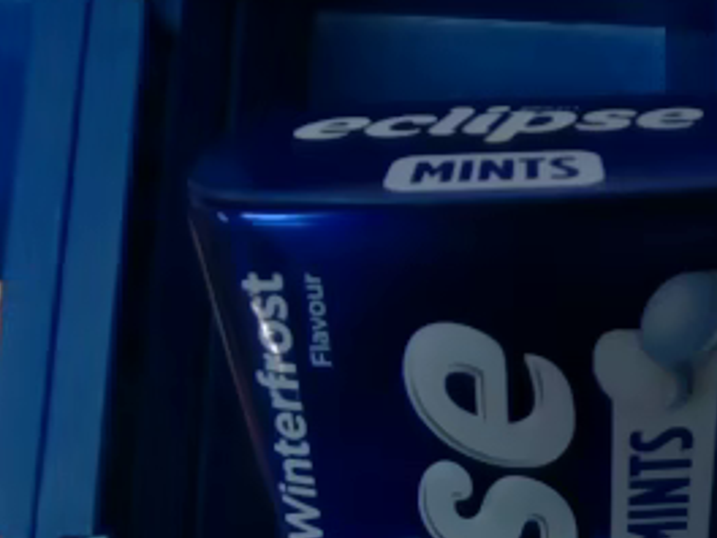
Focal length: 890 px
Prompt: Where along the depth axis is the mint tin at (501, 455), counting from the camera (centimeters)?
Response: Approximately 6.0 cm.

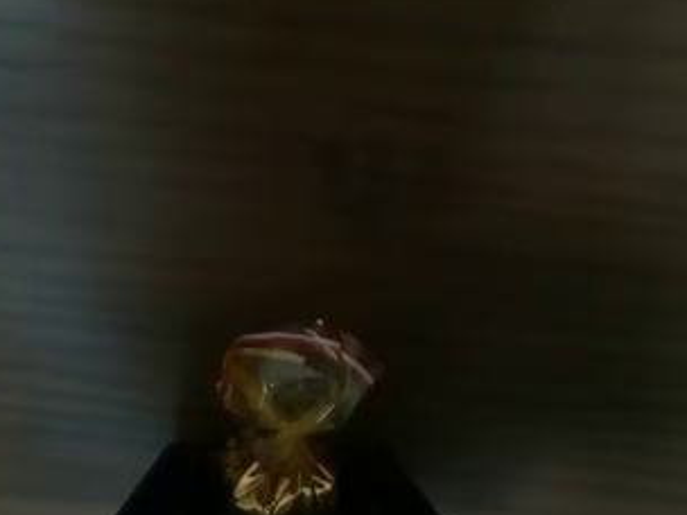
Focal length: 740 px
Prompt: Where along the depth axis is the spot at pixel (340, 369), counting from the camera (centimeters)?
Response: Approximately 8.7 cm.

